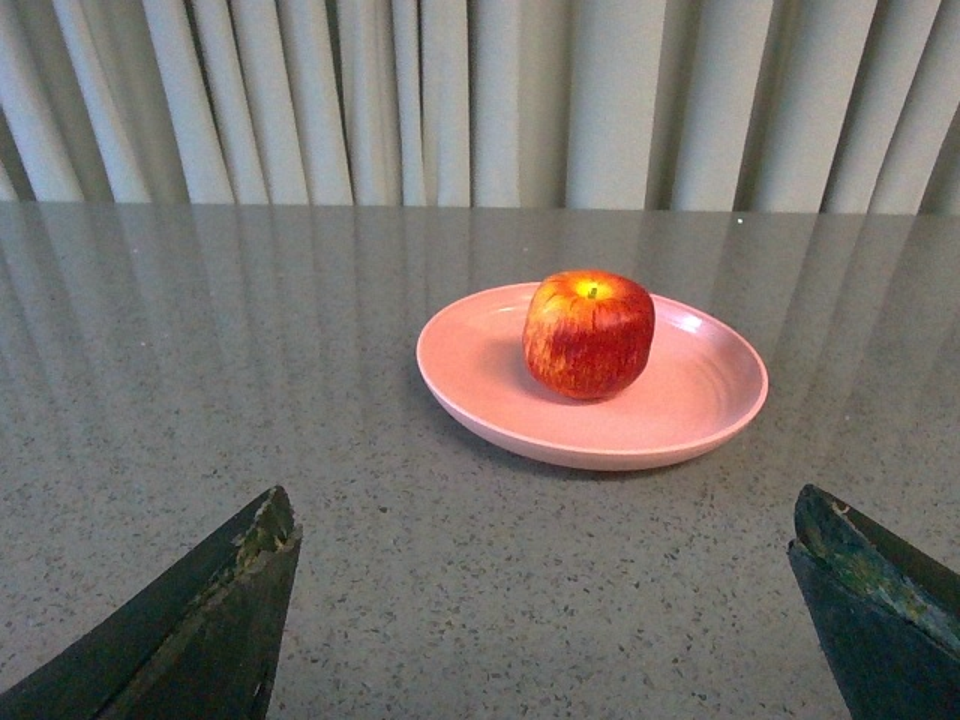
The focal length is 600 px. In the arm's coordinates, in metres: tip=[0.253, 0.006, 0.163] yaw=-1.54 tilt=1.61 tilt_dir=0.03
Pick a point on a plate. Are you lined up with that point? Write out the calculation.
Plate: at (705, 405)
Spot straight below the gripper: below the picture
Gap right in the picture ≈ 0.120 m
Gap up in the picture ≈ 0.202 m
Picture right, in the arm's axes = (cos(yaw), sin(yaw)) = (cos(-1.54), sin(-1.54)) = (0.031, -1.000)
Picture up, in the arm's axes = (-sin(yaw), cos(yaw)) = (1.000, 0.031)
Move = gap right · picture right + gap up · picture up = 0.120 · (0.031, -1.000) + 0.202 · (1.000, 0.031) = (0.206, -0.114) m
Target = tip + move = (0.253, 0.006) + (0.206, -0.114) = (0.459, -0.108) m
Length of the move = √(0.206² + (-0.114)²) = 0.235 m
Lined up (within 0.02 m)? 0.235 ≥ 0.02, so no
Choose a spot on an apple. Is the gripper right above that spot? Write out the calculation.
Apple: at (588, 333)
Spot straight below the gripper: below the picture
Gap right in the picture ≈ 0.048 m
Gap up in the picture ≈ 0.193 m
Picture right, in the arm's axes = (cos(yaw), sin(yaw)) = (cos(-1.54), sin(-1.54)) = (0.031, -1.000)
Picture up, in the arm's axes = (-sin(yaw), cos(yaw)) = (1.000, 0.031)
Move = gap right · picture right + gap up · picture up = 0.048 · (0.031, -1.000) + 0.193 · (1.000, 0.031) = (0.194, -0.042) m
Target = tip + move = (0.253, 0.006) + (0.194, -0.042) = (0.447, -0.036) m
Length of the move = √(0.194² + (-0.042)²) = 0.198 m
Lined up (within 0.02 m)? 0.198 ≥ 0.02, so no
